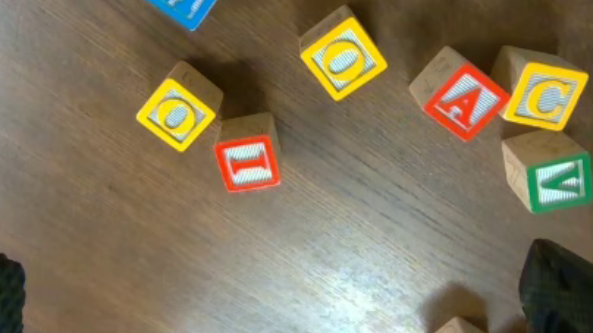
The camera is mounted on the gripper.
Given the gripper's current pointing direction, how far ahead of the fingertips is the different green-framed cube at (548, 167)?
Answer:
Approximately 5.0 inches.
what sideways move puts the gripper in line with the different green-framed cube at (548, 167)?
Answer:
5.7 inches right.
